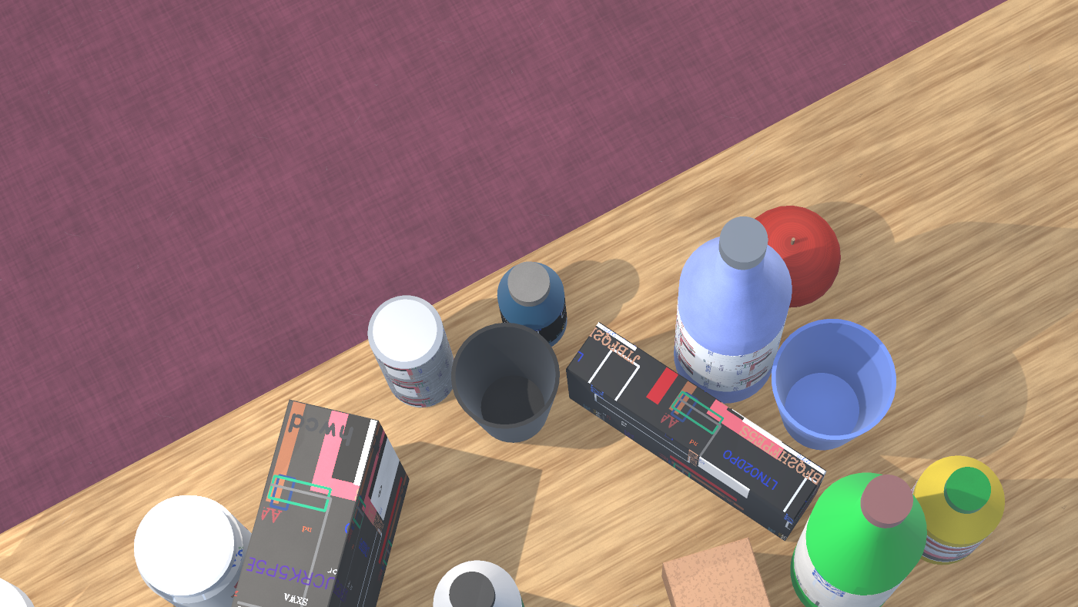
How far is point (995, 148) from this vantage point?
170.6cm

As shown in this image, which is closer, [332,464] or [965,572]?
[332,464]

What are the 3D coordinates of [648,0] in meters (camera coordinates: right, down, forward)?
(0.123, -0.340, 2.492)

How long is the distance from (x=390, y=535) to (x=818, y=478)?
317 millimetres

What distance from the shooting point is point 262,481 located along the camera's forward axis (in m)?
1.661

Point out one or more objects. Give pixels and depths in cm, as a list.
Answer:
- bottle [858,542]: 140.1 cm
- can [412,350]: 154.4 cm

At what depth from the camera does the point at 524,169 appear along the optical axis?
244.6cm

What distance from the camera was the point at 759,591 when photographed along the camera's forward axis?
1.558m

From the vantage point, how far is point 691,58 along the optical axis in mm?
2472

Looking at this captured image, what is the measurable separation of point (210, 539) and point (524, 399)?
28.0cm

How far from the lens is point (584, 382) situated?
5.177ft

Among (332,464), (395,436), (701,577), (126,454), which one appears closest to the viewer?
(332,464)

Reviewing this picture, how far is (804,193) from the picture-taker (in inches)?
67.03

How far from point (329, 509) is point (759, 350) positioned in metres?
0.316

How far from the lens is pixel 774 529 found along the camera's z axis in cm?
161.9

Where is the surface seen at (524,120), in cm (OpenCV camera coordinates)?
(-1.6, -20.3, 246.1)

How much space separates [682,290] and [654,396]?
11.0 centimetres
